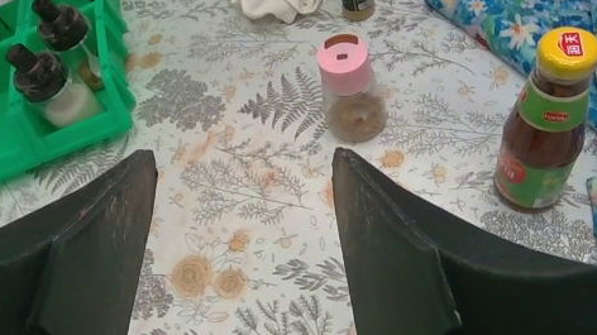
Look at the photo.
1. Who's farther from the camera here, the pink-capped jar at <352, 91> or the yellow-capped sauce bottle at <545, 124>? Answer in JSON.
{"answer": "pink-capped jar"}
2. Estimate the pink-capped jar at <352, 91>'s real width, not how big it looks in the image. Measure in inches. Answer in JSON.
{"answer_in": 2.0}
